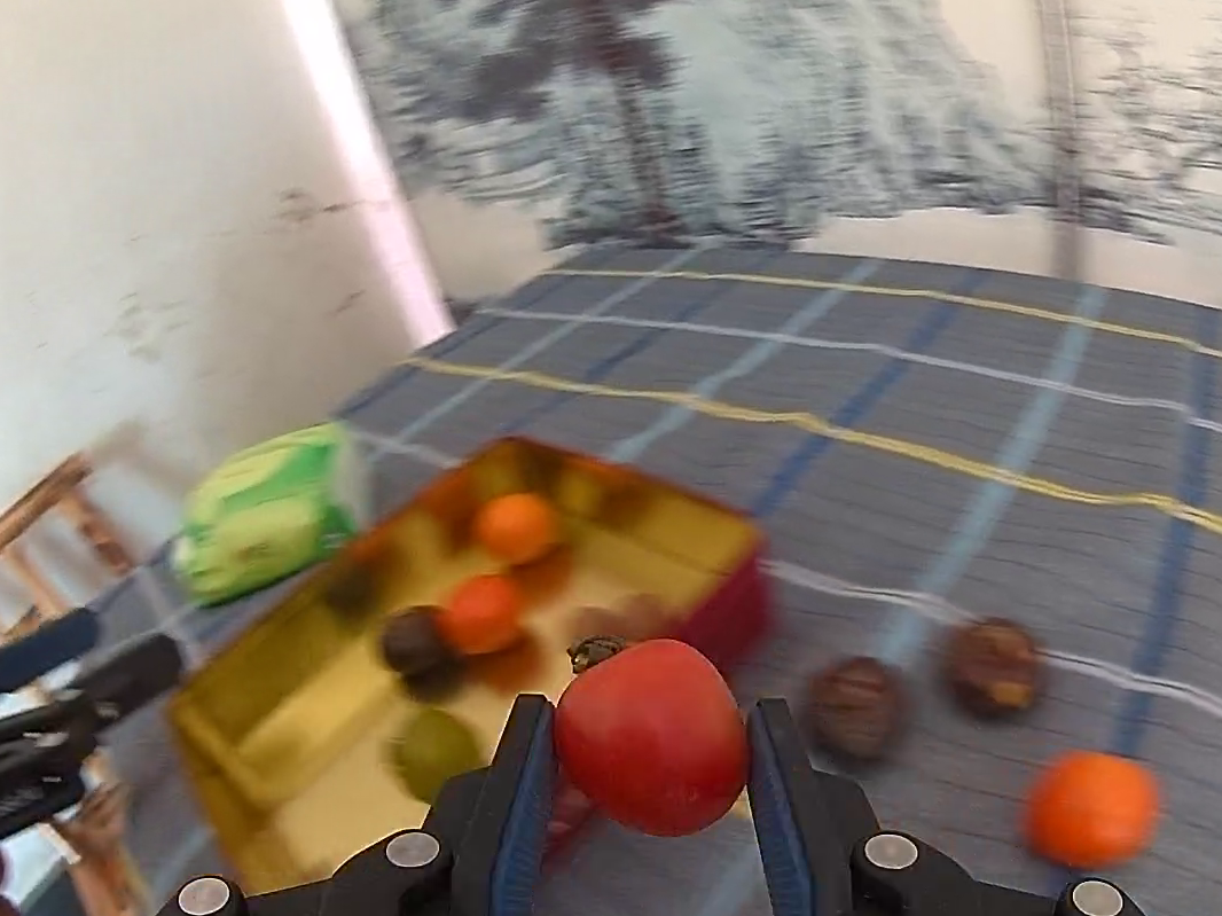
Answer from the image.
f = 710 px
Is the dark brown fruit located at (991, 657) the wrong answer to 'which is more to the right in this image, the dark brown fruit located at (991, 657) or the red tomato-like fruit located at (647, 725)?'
no
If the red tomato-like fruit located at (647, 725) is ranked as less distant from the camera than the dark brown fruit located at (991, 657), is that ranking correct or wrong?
correct
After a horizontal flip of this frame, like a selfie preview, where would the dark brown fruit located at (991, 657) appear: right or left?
left
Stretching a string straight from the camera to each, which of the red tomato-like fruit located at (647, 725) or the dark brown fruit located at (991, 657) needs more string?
the dark brown fruit
